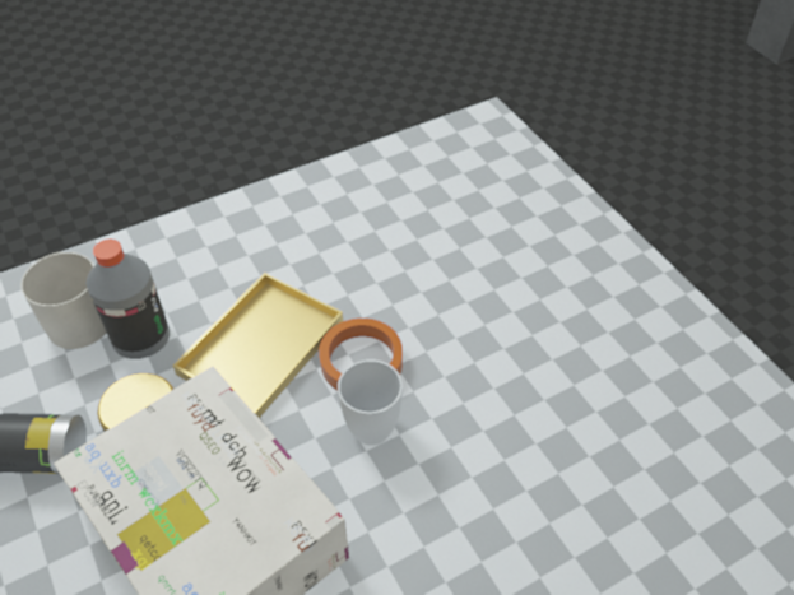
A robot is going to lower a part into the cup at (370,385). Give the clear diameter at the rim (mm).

63

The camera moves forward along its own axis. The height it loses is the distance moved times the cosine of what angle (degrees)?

40

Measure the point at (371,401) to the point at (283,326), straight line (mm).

162

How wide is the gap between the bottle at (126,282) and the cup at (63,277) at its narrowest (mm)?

5

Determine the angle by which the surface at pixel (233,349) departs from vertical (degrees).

90

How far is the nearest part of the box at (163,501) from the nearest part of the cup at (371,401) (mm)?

78

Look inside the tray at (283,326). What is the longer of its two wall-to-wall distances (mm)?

165

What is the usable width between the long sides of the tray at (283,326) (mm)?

114

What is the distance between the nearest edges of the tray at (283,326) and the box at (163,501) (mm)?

6

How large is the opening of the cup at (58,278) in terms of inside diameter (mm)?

80

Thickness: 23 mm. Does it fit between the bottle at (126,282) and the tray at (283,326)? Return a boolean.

True

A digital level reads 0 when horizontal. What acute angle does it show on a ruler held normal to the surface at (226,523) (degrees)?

90

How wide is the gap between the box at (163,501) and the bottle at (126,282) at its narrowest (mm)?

122

